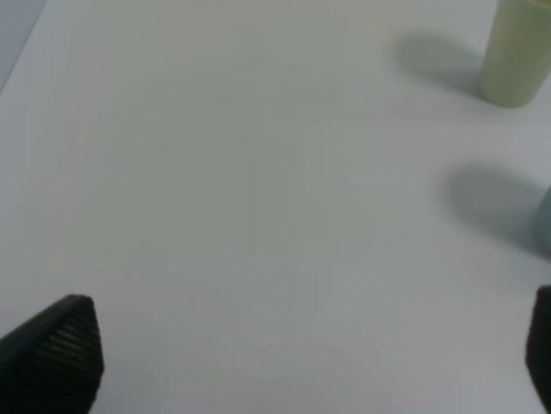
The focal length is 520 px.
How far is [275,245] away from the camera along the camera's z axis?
36.9cm

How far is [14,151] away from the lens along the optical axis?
17.17 inches

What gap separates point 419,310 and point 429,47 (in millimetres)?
272

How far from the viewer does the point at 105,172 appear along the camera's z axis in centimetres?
41.8

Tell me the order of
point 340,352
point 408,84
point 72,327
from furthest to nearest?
point 408,84
point 340,352
point 72,327

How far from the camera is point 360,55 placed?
49.2cm

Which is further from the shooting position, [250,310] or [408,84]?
[408,84]

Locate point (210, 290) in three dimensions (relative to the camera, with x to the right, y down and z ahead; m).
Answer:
(-0.043, 0.057, 0.348)

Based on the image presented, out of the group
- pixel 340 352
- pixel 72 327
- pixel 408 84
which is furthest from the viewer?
pixel 408 84

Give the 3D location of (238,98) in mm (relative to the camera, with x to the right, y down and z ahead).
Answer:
(-32, -93, 463)

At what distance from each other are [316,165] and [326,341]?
0.478 feet

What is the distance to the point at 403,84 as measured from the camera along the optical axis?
46.4 cm

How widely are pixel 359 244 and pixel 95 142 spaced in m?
0.234

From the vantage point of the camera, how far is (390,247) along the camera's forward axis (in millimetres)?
364

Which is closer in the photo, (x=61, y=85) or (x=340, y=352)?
(x=340, y=352)

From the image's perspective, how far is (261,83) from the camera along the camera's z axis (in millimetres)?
474

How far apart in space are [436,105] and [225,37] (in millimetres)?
213

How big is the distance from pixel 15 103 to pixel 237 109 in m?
0.201

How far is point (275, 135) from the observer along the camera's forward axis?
1.424 feet

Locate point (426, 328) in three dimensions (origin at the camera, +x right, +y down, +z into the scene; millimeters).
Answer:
(94, 77, 327)

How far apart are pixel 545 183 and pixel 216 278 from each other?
252 millimetres

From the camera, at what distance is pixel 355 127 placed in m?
0.436
